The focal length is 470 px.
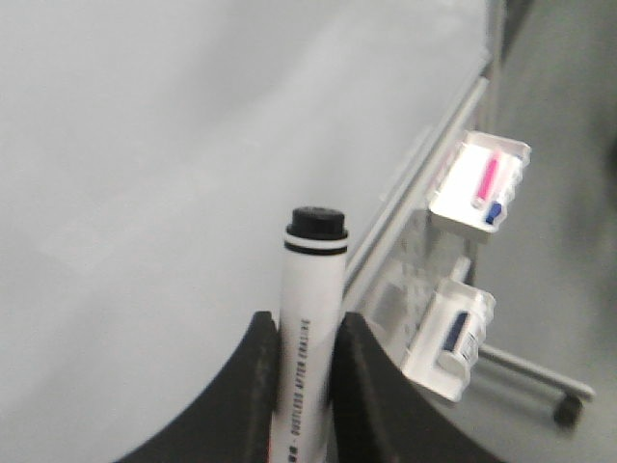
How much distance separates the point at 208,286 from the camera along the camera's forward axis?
0.259m

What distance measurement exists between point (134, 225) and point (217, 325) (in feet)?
0.301

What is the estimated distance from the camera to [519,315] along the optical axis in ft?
3.772

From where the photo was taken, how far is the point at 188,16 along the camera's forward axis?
0.678 feet

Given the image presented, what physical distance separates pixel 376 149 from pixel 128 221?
245mm

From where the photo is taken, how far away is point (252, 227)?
27.8cm

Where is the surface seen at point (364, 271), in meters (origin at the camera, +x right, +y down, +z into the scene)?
(0.053, 0.056, 0.451)

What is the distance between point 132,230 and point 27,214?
0.146ft

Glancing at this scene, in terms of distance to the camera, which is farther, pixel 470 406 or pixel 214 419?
pixel 470 406

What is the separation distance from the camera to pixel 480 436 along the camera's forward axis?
3.218ft

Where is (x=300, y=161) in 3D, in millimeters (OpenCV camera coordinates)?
(-6, -32, 305)

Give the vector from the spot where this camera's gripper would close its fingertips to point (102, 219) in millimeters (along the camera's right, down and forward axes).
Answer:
(-84, -30, 79)

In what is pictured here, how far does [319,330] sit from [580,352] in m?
1.177

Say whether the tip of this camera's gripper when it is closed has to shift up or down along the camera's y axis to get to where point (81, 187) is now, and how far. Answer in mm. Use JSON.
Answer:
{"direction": "up", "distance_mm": 42}

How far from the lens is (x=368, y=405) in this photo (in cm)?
7.6

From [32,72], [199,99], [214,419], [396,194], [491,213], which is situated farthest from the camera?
[491,213]

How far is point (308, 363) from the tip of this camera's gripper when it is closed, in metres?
0.009

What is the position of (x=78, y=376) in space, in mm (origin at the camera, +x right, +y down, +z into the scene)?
(-98, 70, 204)

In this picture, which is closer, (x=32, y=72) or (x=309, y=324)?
(x=309, y=324)

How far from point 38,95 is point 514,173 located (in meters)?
0.612

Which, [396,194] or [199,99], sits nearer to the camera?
[199,99]

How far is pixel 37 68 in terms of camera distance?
16.1 centimetres

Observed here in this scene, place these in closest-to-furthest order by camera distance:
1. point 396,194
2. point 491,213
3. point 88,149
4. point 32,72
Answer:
point 32,72 < point 88,149 < point 396,194 < point 491,213

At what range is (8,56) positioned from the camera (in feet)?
0.502

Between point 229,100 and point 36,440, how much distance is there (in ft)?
0.560

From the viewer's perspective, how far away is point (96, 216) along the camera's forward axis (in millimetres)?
193

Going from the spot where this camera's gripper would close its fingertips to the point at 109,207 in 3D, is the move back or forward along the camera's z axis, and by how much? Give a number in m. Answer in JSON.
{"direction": "forward", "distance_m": 0.081}
